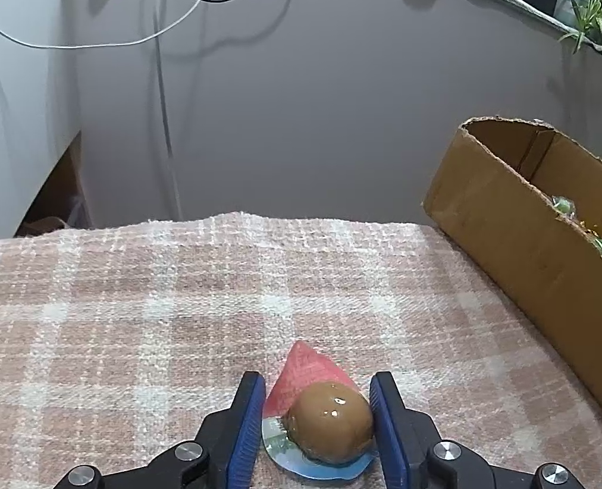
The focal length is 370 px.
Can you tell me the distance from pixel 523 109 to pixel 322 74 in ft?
1.273

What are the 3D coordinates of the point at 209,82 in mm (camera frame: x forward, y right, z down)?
(492, -135, -241)

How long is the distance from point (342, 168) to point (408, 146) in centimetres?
12.2

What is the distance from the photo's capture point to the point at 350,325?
0.145 metres

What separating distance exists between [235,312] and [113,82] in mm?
492

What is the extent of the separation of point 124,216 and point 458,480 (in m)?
0.677

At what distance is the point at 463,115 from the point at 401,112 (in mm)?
120

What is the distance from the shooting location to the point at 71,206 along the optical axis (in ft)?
1.787

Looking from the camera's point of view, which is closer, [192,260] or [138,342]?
[138,342]

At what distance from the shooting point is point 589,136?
0.617 meters

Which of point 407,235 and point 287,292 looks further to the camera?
point 407,235

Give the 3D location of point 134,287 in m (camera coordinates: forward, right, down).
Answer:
(0.141, -0.069, 0.016)

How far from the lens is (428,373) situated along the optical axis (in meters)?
0.134

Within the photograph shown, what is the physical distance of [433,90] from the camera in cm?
53.8

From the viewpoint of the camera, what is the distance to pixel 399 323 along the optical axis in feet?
0.493

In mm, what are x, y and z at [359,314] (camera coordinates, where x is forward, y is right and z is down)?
(151, 25, 29)

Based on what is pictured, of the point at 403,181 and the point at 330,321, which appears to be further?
the point at 403,181

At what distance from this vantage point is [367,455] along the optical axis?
0.329 feet

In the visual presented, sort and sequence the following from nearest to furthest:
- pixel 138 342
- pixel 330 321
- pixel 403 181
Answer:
pixel 138 342 < pixel 330 321 < pixel 403 181

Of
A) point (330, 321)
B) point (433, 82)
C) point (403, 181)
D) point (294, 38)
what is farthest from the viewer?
point (403, 181)

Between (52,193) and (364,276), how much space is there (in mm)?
576

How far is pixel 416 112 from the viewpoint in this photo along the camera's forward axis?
564 millimetres

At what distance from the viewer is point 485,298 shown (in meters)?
0.171
